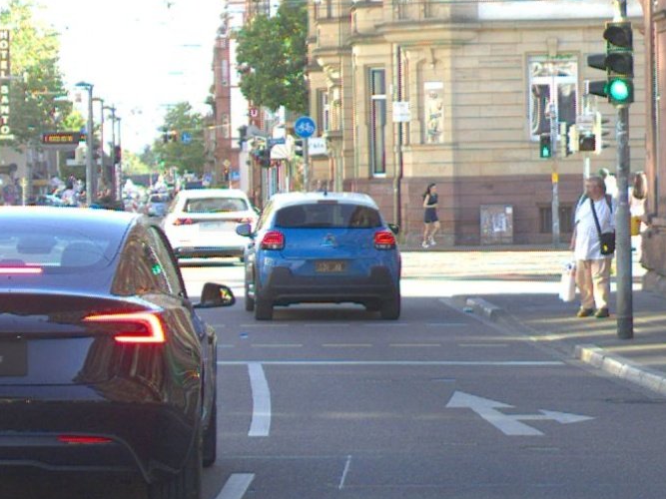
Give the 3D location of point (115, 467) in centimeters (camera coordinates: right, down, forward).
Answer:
(-96, 95, 1512)

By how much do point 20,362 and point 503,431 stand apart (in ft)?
24.3

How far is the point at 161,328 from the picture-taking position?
15.2 meters

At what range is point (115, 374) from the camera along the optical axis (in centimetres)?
1511

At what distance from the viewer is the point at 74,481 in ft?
49.3

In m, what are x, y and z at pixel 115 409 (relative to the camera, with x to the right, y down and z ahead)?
(-0.96, 0.70, 15.06)

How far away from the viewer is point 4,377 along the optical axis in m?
15.1

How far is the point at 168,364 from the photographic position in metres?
15.2

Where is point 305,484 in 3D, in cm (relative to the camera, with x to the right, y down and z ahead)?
(-15, 123, 1808)

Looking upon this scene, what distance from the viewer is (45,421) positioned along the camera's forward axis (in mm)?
15029

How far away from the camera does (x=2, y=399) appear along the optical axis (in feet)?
49.6

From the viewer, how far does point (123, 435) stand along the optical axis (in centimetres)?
1512

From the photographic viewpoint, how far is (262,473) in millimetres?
18777
